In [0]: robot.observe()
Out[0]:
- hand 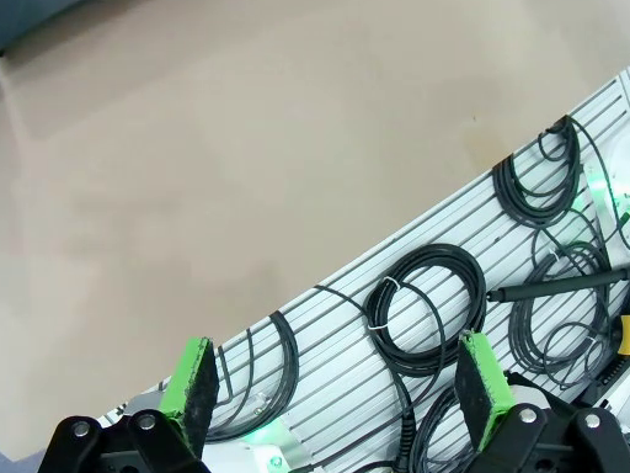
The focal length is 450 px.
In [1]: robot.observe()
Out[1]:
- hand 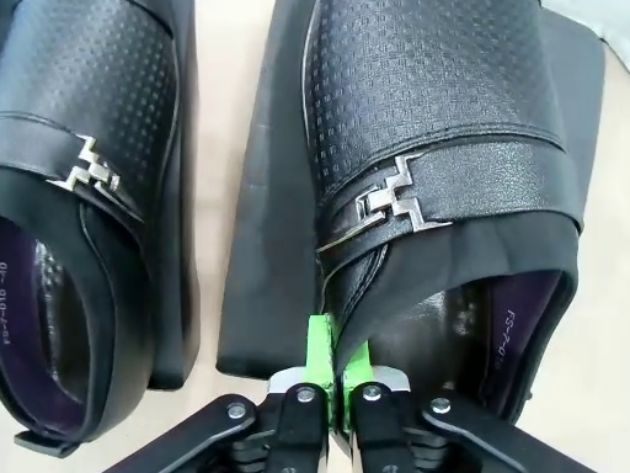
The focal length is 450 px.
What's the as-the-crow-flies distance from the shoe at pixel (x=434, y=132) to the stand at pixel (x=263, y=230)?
13.9 cm
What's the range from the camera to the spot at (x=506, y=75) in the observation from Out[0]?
40.5 cm
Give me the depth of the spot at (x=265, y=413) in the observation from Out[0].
54.3 cm
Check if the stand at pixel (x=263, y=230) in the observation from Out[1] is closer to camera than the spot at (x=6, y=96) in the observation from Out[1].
No
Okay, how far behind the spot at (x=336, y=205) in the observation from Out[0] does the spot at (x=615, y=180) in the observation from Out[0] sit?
22.7 cm
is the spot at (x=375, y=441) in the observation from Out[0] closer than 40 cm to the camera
No
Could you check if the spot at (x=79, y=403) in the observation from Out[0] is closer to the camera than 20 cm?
No
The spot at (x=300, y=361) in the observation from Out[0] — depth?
55.9 cm
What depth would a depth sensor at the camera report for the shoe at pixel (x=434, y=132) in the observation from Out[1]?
11.4 cm
